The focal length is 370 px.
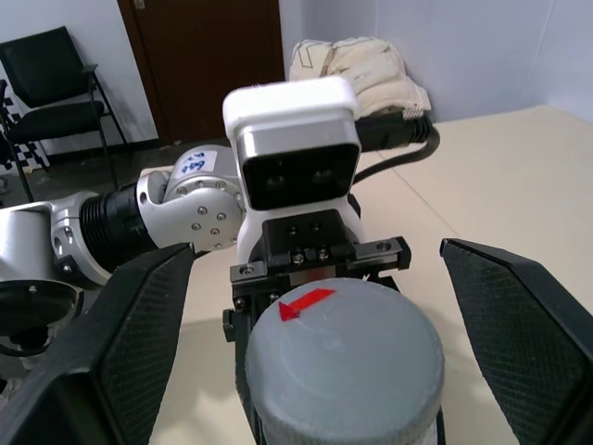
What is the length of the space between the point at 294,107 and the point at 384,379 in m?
0.09

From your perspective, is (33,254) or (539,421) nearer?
(539,421)

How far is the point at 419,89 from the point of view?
111.5 cm

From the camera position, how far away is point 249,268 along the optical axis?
0.483 feet

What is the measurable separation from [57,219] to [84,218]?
0.02m

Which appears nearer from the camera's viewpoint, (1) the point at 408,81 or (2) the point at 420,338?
(2) the point at 420,338

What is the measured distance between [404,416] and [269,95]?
10.4 cm

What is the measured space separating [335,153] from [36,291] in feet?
0.66

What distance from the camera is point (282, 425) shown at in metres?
0.07

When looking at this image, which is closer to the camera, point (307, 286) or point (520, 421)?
point (520, 421)

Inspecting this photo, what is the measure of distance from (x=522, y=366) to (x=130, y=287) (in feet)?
0.25

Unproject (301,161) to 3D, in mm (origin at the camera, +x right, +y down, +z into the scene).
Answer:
(3, -21, 127)

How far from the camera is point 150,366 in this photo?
0.07m

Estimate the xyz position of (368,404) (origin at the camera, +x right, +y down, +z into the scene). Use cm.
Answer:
(1.5, 3.5, 7.1)

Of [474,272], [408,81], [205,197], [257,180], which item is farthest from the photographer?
[408,81]

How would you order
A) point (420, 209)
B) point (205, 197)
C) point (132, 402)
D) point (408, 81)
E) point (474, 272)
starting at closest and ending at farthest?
point (132, 402)
point (474, 272)
point (205, 197)
point (420, 209)
point (408, 81)

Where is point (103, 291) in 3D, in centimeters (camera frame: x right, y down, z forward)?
(-3.6, 1.3, 7.0)

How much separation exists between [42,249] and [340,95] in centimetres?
20.0

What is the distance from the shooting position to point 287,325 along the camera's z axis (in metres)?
0.09

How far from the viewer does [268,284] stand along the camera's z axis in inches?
5.65

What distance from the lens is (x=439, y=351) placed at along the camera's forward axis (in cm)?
8.4

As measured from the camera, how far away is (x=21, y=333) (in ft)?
0.80

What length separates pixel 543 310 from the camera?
0.06 m
